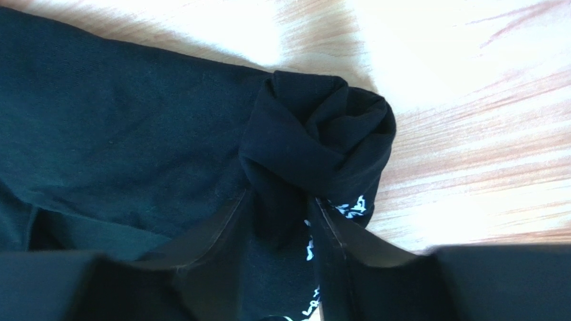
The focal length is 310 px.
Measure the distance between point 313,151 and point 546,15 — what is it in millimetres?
102

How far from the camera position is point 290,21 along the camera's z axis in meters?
0.130

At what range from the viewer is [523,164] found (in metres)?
0.147

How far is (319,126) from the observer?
0.130 m

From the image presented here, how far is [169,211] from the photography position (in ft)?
0.547

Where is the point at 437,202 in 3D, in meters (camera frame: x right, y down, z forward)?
(0.082, 0.023, 0.165)

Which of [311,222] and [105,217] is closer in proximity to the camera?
[311,222]

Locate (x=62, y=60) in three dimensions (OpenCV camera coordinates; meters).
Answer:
(-0.100, -0.045, 0.135)

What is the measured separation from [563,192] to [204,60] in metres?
0.185

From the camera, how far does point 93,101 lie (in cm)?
14.1

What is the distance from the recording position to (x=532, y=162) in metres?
0.146

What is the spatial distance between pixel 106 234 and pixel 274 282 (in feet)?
0.395

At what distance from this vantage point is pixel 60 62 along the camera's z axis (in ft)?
0.443

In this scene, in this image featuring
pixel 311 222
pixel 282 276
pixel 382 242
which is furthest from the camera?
pixel 282 276

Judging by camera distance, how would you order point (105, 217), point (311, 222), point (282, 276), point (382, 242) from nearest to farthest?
1. point (382, 242)
2. point (311, 222)
3. point (282, 276)
4. point (105, 217)

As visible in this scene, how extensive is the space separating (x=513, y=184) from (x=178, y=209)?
173mm

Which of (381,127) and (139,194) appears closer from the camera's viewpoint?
(381,127)

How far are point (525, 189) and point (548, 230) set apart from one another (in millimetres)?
32

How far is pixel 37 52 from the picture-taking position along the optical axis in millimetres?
134

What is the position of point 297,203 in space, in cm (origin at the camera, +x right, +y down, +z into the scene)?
(0.5, 2.0, 14.1)

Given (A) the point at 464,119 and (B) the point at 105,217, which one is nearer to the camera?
(A) the point at 464,119

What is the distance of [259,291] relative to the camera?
155mm

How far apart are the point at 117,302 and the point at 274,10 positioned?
12.4cm
